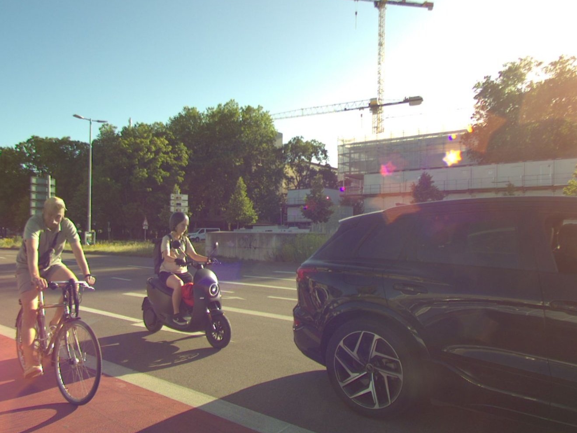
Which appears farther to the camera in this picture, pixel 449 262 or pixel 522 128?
pixel 522 128

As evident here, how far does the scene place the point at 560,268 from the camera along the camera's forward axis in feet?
9.23

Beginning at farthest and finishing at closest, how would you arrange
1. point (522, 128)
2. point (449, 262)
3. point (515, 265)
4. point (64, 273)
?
point (522, 128) → point (64, 273) → point (449, 262) → point (515, 265)

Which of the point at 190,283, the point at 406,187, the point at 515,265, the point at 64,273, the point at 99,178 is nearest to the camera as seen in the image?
the point at 515,265

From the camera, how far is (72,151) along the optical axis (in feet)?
243

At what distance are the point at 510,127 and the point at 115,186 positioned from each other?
5337 cm

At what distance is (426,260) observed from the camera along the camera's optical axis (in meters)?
3.25

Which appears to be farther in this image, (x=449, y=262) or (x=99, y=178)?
(x=99, y=178)

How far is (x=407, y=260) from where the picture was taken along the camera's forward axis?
3.36 meters

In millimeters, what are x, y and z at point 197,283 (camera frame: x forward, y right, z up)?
(5800, -1233, -874)

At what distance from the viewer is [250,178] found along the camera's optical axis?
79056 millimetres

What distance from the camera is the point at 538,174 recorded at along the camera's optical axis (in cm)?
4461

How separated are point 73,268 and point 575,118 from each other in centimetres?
6213

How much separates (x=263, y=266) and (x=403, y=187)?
39.3 m

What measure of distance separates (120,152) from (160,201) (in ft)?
30.6

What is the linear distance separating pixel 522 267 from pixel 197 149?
7844 cm

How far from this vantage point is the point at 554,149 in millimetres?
49752

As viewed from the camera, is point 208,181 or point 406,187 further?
point 208,181

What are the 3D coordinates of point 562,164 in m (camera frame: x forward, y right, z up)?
(43.51, 25.91, 4.76)

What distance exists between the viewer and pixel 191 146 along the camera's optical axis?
232 ft

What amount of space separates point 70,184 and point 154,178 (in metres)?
25.1

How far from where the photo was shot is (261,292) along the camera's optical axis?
384 inches

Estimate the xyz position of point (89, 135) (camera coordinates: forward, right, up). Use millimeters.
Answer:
(28157, -13259, 5180)
